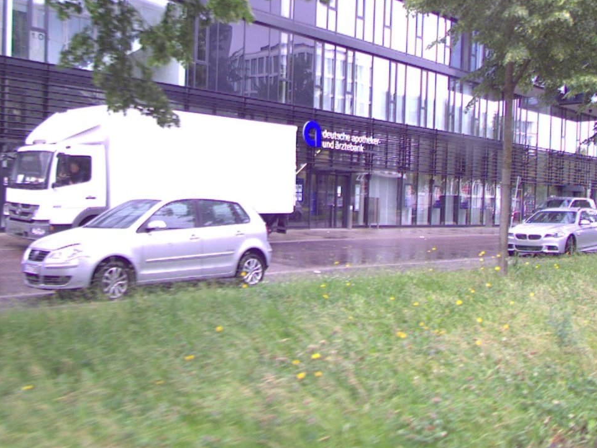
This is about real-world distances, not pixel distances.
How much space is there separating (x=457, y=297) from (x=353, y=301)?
124 centimetres

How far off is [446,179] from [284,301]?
27.6 m

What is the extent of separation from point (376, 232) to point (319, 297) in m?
18.8

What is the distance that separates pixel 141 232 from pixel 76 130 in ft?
21.0

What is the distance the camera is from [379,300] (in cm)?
783

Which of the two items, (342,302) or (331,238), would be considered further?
(331,238)

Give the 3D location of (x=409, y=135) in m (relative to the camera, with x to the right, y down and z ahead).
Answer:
(5.53, -4.28, 31.25)

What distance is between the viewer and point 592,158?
4631 cm

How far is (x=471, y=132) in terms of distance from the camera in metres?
35.7

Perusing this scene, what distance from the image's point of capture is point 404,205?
31.9 metres

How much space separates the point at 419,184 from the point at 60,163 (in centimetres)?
2280

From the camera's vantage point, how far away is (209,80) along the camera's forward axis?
897 inches

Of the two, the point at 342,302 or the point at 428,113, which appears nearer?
the point at 342,302

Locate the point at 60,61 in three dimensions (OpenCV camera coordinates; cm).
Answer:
(-262, -172, 659)

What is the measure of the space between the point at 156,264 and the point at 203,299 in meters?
1.67

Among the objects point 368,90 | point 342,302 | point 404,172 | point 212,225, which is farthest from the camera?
point 404,172

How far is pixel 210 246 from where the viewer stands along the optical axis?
9.16m

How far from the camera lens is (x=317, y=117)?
26625 mm

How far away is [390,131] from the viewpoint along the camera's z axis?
30.3 metres

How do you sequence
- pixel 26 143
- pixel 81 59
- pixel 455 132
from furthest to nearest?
pixel 455 132, pixel 26 143, pixel 81 59

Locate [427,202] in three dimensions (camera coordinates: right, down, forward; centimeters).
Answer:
(679, -109, 3317)

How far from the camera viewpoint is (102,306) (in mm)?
6732

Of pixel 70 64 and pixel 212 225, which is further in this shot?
pixel 212 225
